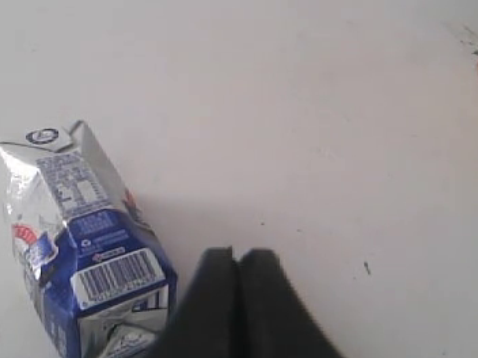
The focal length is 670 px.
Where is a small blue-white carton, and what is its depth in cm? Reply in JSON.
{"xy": [82, 258], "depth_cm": 24.7}
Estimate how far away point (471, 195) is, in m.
0.38
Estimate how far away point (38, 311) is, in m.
0.27
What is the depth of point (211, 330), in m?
0.09
